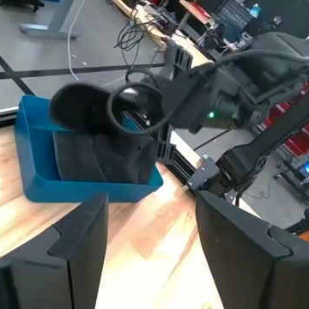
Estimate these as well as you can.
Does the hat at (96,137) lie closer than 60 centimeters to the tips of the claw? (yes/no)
yes

